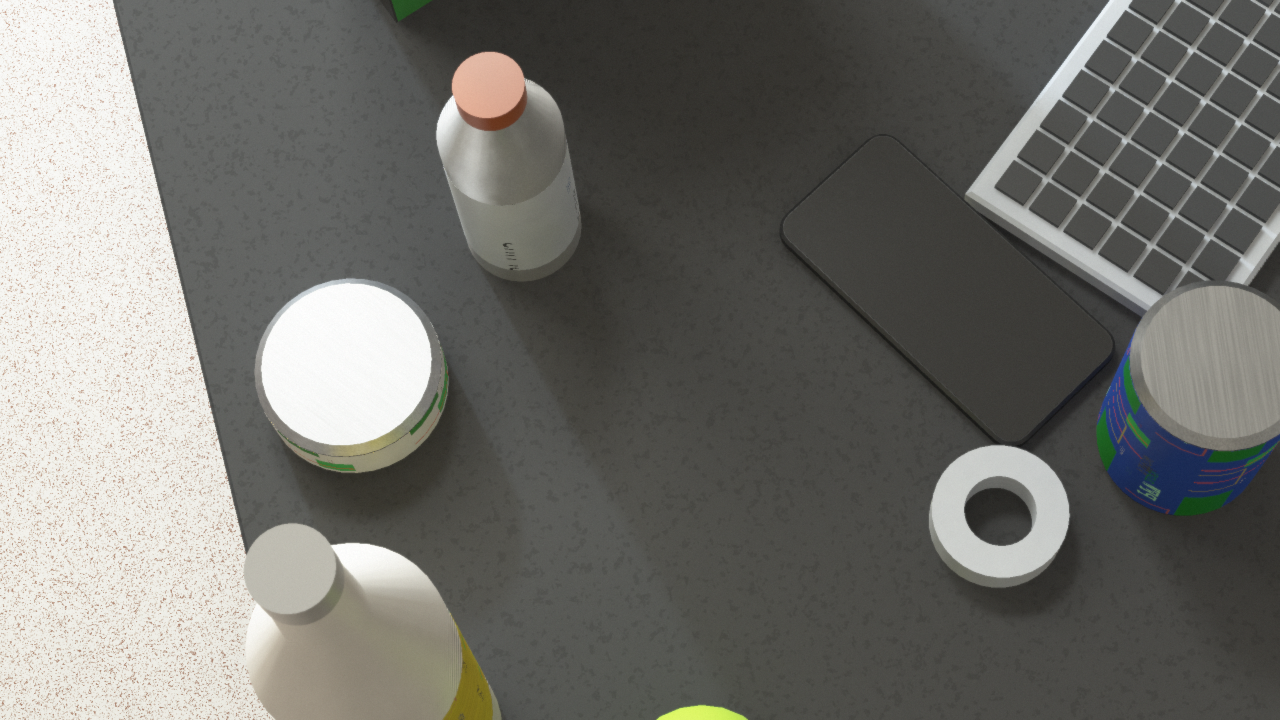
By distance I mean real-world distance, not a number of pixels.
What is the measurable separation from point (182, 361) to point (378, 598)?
1.069 metres

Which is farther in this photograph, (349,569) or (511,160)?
(511,160)

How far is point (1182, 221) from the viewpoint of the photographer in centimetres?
109.1

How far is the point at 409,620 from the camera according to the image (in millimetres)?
847

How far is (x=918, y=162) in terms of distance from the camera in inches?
43.95

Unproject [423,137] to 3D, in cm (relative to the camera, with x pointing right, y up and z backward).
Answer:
(-10.4, 10.7, -114.2)

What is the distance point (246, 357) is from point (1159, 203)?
43.0 cm

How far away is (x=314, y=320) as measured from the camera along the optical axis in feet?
3.531

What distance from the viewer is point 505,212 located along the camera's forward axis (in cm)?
103.5

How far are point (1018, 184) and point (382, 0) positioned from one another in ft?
1.052

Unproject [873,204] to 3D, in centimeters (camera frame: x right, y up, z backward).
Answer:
(10.9, 7.3, -111.1)

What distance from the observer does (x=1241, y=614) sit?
104.8cm

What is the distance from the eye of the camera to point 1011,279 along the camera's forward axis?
1.095 metres

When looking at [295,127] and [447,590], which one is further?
[295,127]

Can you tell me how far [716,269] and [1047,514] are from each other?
193 mm

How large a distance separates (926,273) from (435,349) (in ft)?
0.752

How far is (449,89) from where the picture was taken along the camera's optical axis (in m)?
1.149

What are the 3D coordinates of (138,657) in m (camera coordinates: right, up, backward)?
(-0.378, -0.224, -1.788)

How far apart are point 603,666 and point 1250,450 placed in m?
0.296

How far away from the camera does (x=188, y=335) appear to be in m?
1.870

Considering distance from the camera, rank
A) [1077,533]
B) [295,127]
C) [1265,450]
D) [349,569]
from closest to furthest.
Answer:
1. [349,569]
2. [1265,450]
3. [1077,533]
4. [295,127]

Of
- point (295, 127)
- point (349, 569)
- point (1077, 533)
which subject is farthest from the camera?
point (295, 127)
